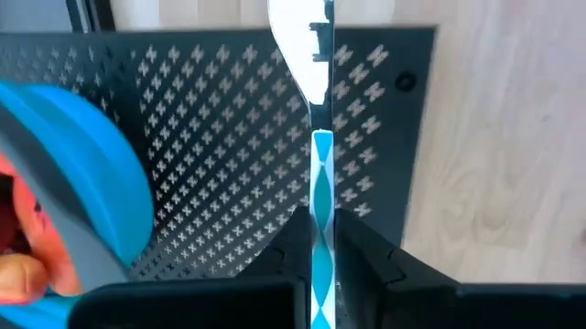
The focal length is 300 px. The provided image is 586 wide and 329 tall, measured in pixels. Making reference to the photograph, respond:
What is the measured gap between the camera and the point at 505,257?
287 millimetres

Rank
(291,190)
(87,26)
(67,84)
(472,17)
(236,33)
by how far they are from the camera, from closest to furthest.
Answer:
1. (236,33)
2. (291,190)
3. (67,84)
4. (472,17)
5. (87,26)

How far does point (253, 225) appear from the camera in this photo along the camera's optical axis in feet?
0.64

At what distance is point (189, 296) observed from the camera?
36 millimetres

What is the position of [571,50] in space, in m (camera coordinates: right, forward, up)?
(0.203, 0.216, 0.086)

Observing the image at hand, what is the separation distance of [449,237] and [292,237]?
10.73 inches

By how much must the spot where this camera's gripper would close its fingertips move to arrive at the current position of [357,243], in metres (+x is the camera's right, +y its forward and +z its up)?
(0.006, -0.033, -0.001)

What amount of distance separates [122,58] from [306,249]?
0.17 meters

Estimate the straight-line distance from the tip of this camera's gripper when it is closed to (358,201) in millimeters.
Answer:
61

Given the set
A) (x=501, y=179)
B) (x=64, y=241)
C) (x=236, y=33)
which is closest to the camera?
(x=64, y=241)

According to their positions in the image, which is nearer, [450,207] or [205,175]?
[205,175]

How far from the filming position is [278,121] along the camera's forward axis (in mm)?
163

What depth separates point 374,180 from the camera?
158mm

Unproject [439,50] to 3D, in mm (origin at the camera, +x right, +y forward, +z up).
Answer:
(118, 243, 97)

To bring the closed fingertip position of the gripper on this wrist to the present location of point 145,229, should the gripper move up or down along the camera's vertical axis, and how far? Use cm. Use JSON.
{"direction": "down", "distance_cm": 2.4}

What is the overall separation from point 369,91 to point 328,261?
86mm

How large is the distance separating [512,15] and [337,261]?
0.794 feet

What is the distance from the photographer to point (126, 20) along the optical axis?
1.067 ft

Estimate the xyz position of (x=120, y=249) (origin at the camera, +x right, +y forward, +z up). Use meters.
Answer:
(-0.096, 0.162, -0.045)

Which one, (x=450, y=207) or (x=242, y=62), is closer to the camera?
(x=242, y=62)

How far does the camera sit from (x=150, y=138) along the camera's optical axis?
0.642 ft

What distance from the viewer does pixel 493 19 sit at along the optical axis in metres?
0.22

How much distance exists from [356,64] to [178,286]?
129 mm

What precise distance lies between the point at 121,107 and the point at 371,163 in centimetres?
16.3

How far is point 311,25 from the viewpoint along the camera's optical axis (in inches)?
3.67

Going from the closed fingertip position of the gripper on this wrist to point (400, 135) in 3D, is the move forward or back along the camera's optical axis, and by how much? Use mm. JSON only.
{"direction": "forward", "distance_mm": 35}

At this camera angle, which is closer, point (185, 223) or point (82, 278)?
point (82, 278)
